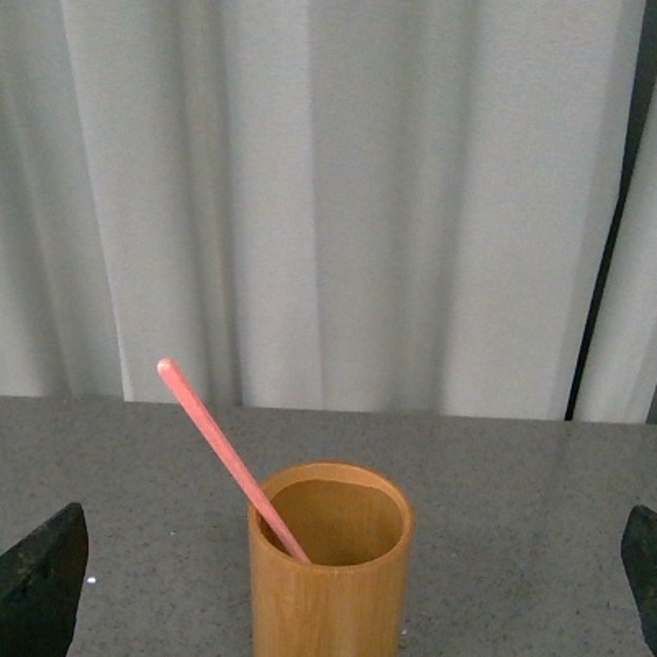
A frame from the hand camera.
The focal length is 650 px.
Input: Check whether the chopstick sits less than 0.37 metres away from the jaw tips.
Output: Yes.
Input: In the image, to point at the holder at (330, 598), up or down for the end effector?
Output: down
